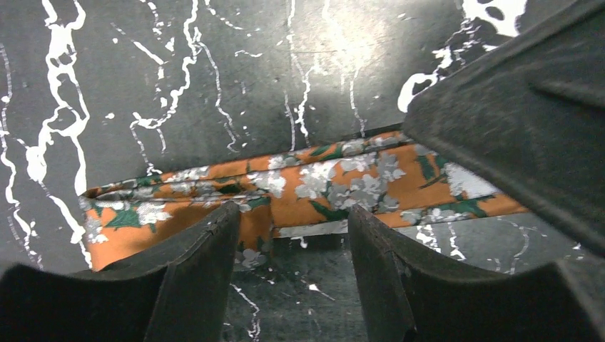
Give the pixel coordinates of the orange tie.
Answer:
(321,192)

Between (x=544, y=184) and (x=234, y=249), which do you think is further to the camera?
(x=234, y=249)

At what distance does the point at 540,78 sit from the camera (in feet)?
0.209

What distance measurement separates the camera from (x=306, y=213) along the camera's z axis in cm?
15.9

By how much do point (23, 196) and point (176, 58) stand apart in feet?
0.425

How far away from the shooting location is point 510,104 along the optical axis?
2.71 inches

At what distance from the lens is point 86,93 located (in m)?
0.166

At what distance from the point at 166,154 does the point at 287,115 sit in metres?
0.071

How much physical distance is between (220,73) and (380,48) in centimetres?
8.2

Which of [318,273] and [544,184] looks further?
[318,273]

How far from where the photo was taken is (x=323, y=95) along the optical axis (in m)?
0.158

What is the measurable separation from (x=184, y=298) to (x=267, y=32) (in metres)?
0.126

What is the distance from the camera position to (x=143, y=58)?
159 millimetres

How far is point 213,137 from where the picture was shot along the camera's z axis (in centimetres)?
16.7

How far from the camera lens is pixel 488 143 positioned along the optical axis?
74mm

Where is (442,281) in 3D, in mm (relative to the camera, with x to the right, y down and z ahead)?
(26, 19, 55)

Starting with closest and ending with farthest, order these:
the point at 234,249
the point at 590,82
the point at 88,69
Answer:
the point at 590,82, the point at 234,249, the point at 88,69

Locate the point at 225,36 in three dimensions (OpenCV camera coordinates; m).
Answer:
(-0.036, -0.069, 0.154)
